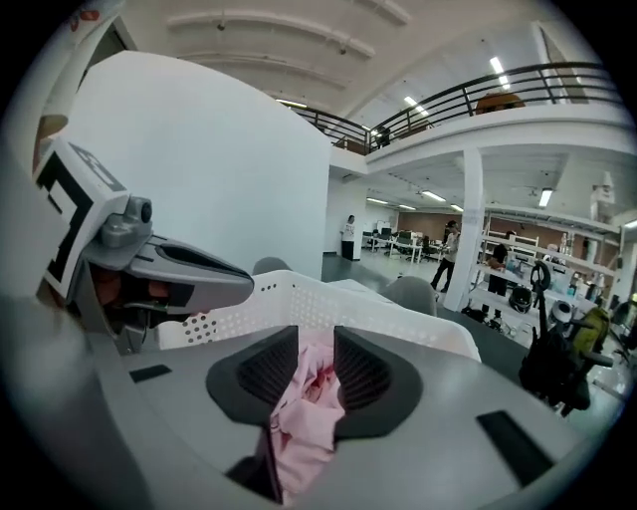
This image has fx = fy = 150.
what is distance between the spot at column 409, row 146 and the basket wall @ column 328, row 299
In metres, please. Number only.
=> 3.20
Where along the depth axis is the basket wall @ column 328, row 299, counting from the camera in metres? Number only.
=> 0.27
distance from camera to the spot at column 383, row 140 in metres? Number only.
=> 3.07
